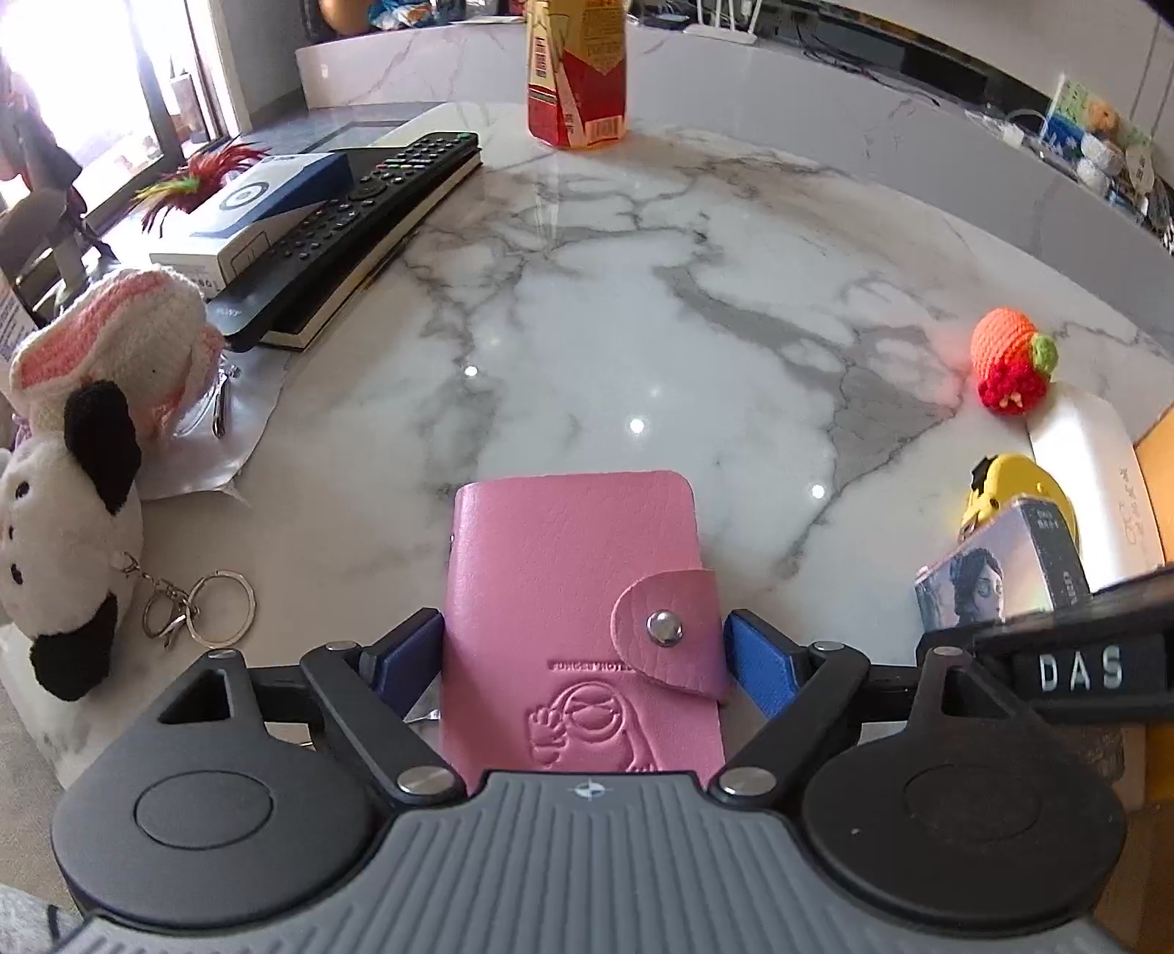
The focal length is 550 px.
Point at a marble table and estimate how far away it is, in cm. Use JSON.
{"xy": [661, 331], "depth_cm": 23.0}
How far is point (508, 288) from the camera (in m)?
0.25
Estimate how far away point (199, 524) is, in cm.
17.5
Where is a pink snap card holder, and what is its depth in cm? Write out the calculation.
Location: (573, 573)
Edges: (444, 634), (722, 624)
Apparent size = √((722 − 444)² + (634 − 624)²) = 278 px
Real size ≈ 7.1 cm
Depth = focal length × real size ÷ apparent size = 550 × 7.1 ÷ 278 = 14.0 cm
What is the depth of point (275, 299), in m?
0.21
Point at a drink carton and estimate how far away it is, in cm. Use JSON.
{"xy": [577, 74], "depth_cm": 28.8}
